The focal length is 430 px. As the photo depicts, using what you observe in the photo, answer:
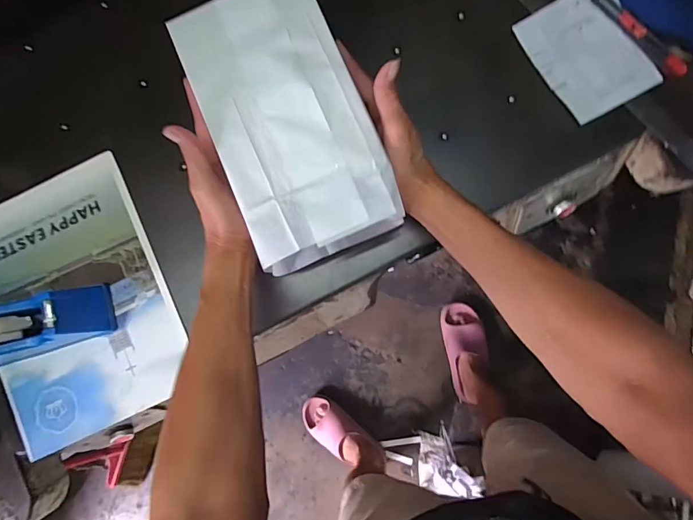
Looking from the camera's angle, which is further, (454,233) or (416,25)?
(416,25)

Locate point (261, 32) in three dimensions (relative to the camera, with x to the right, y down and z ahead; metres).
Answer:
(-0.079, -0.211, 0.393)

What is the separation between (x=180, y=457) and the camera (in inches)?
12.23

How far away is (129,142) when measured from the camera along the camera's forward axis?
1.727ft

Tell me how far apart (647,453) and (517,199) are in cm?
27.8

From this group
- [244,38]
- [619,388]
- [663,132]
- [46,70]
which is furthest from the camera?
[46,70]

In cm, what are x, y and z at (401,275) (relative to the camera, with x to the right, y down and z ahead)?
(17.7, 4.9, 139.0)

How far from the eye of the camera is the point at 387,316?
134.8 centimetres

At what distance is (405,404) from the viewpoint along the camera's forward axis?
1.362 meters

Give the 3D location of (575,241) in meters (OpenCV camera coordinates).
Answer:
(0.716, -0.059, 1.359)

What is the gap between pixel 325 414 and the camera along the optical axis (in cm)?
132.8

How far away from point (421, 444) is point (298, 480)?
1.335 ft

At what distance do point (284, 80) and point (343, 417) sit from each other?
1.119 meters

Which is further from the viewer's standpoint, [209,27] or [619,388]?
[209,27]

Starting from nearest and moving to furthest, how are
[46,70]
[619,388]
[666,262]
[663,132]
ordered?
[619,388], [663,132], [46,70], [666,262]

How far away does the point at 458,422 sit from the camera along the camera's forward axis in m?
1.327

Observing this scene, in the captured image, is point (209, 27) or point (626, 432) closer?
point (626, 432)

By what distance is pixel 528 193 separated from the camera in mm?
492

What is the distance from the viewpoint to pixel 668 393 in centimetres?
29.2

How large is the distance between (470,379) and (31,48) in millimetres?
1222

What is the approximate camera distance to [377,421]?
1.363 m

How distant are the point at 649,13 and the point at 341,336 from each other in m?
1.088

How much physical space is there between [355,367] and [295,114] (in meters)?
1.099
